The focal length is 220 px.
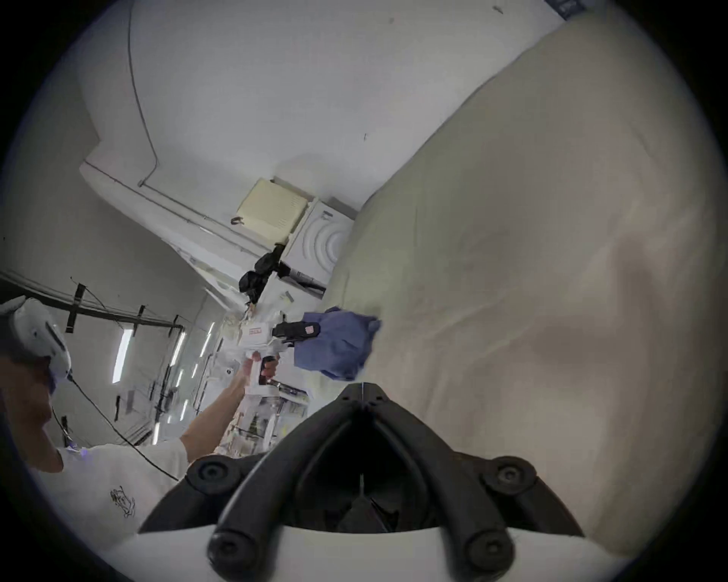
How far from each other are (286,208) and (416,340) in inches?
59.68

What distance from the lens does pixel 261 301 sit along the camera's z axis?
117.1 centimetres

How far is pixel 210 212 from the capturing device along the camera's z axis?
1.872 metres

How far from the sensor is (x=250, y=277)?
1223 mm

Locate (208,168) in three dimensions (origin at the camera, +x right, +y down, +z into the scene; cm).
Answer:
(-157.0, -124.0, 156.7)

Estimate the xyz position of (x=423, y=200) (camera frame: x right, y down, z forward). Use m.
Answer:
(0.157, -0.243, 0.526)

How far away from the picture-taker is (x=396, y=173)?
1.124 m

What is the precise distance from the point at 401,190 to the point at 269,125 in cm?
106.7

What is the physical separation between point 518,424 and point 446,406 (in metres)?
0.089

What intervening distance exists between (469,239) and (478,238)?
0.019 m

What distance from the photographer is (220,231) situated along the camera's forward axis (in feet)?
6.259

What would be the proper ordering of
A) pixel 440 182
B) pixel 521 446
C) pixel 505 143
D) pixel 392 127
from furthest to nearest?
1. pixel 392 127
2. pixel 440 182
3. pixel 505 143
4. pixel 521 446

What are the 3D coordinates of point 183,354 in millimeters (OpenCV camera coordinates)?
(-4121, 1424, 3651)

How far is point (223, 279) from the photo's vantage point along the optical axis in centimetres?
278.5

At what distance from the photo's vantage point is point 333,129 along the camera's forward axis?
3.298ft

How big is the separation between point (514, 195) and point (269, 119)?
4.882ft

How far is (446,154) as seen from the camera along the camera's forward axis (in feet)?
1.733

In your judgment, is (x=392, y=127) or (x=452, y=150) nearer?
(x=452, y=150)

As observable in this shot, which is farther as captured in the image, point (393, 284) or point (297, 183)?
point (297, 183)

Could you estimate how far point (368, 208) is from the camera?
1264 millimetres

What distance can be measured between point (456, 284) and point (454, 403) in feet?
0.520

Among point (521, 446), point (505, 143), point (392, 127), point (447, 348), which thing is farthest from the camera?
point (392, 127)

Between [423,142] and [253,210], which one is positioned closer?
[423,142]
